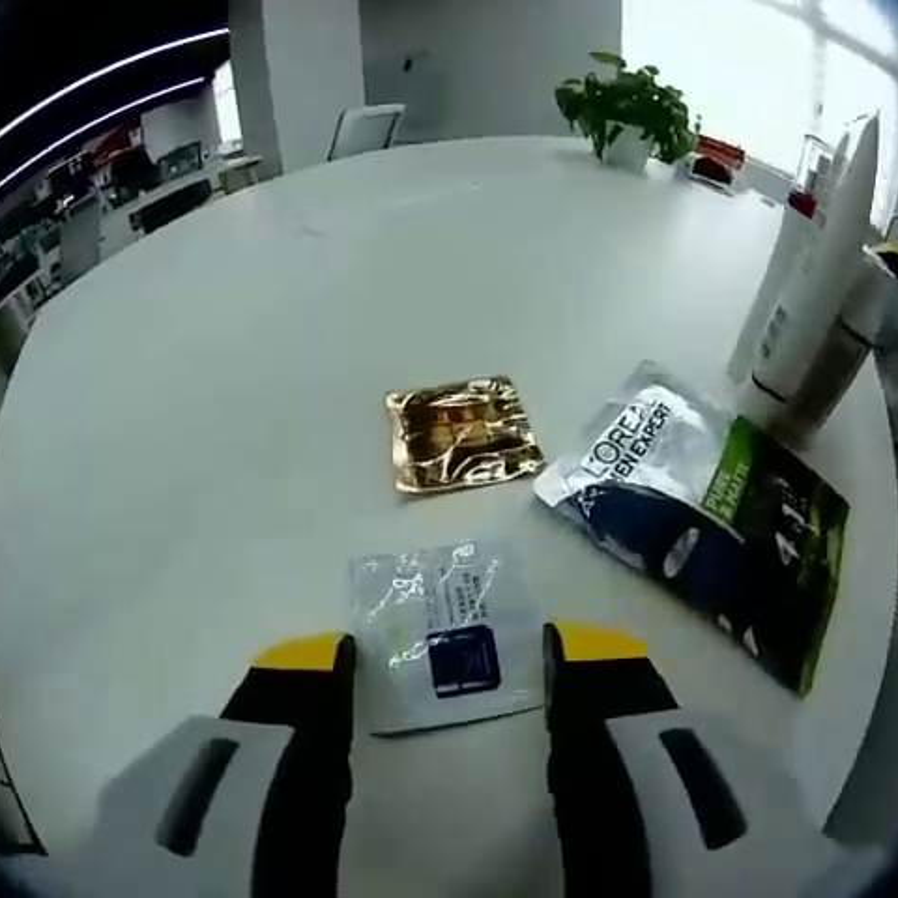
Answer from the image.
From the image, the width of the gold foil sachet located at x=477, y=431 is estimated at 2.5 inches.
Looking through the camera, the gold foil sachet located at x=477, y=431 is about 7.0 inches away.
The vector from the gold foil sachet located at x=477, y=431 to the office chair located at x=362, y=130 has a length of 48.3 inches.
